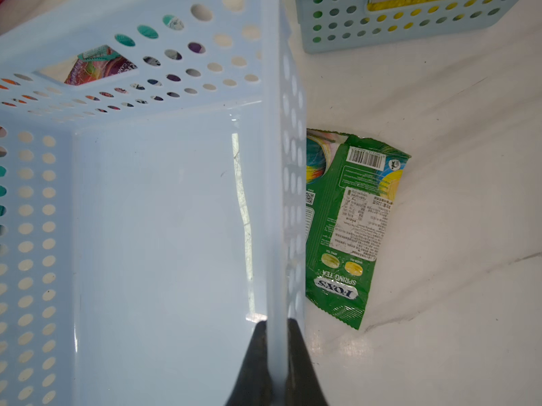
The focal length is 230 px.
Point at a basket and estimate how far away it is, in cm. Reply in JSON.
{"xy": [338, 24], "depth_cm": 21.6}
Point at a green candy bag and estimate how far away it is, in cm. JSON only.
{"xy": [354, 168], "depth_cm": 22.6}
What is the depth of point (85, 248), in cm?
17.9
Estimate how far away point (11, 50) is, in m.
0.113
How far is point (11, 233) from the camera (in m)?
0.163
